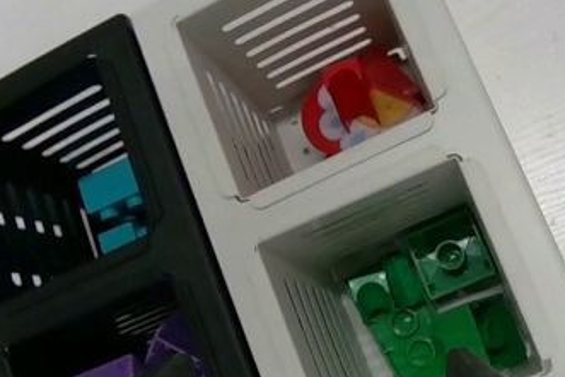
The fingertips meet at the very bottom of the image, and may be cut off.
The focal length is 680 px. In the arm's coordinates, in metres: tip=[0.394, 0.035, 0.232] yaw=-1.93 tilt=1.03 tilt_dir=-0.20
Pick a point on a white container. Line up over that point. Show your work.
White container: pixel (239, 43)
Where the gripper would land: (425, 367)
Gap right in the picture ≈ -0.064 m
Gap up in the picture ≈ 0.132 m
Picture right, in the arm's axes = (cos(yaw), sin(yaw)) = (cos(-1.93), sin(-1.93)) = (-0.352, -0.936)
Picture up, in the arm's axes = (-sin(yaw), cos(yaw)) = (0.936, -0.352)
Move = gap right × picture right + gap up × picture up = -0.064 × (-0.352, -0.936) + 0.132 × (0.936, -0.352) = (0.146, 0.013) m
Target = tip + move = (0.394, 0.035) + (0.146, 0.013) = (0.540, 0.048) m
Distance to move = √(0.146² + 0.013²) = 0.147 m
Lined up already (within 0.02 m)? 0.147 ≥ 0.02, so no
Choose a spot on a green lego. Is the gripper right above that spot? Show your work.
Green lego: pixel (448, 248)
Where the gripper would land: (425, 367)
Gap right in the picture ≈ 0.012 m
Gap up in the picture ≈ 0.054 m
Picture right, in the arm's axes = (cos(yaw), sin(yaw)) = (cos(-1.93), sin(-1.93)) = (-0.352, -0.936)
Picture up, in the arm's axes = (-sin(yaw), cos(yaw)) = (0.936, -0.352)
Move = gap right × picture right + gap up × picture up = 0.012 × (-0.352, -0.936) + 0.054 × (0.936, -0.352) = (0.046, -0.030) m
Target = tip + move = (0.394, 0.035) + (0.046, -0.030) = (0.440, 0.005) m
Distance to move = √(0.046² + (-0.030)²) = 0.055 m
Lined up (within 0.02 m)? 0.055 ≥ 0.02, so no
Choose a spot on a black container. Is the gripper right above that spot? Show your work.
Black container: pixel (53, 307)
Where the gripper would land: (425, 367)
Gap right in the picture ≈ -0.126 m
Gap up in the picture ≈ 0.023 m
Picture right, in the arm's axes = (cos(yaw), sin(yaw)) = (cos(-1.93), sin(-1.93)) = (-0.352, -0.936)
Picture up, in the arm's axes = (-sin(yaw), cos(yaw)) = (0.936, -0.352)
Move = gap right × picture right + gap up × picture up = -0.126 × (-0.352, -0.936) + 0.023 × (0.936, -0.352) = (0.066, 0.110) m
Target = tip + move = (0.394, 0.035) + (0.066, 0.110) = (0.460, 0.145) m
Distance to move = √(0.066² + 0.110²) = 0.128 m
Lined up (within 0.02 m)? 0.128 ≥ 0.02, so no
